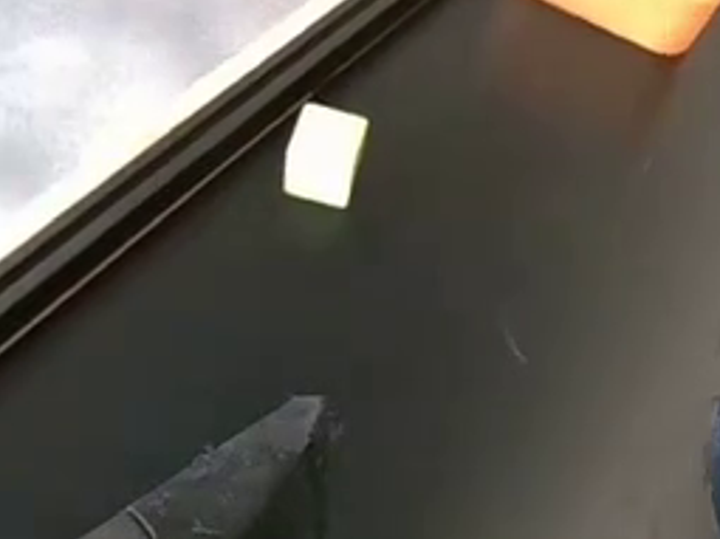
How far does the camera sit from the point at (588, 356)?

That's 15.5 inches.

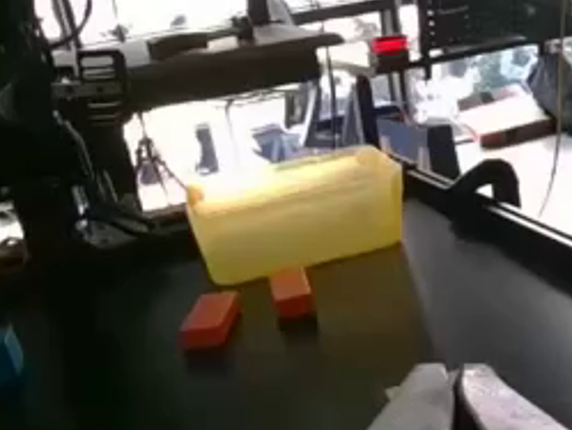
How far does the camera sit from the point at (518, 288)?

That's 21.3 inches.

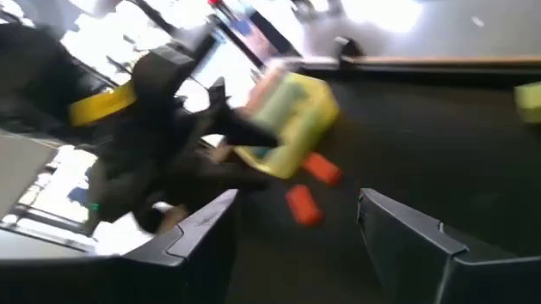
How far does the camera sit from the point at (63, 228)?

That's 108.7 inches.

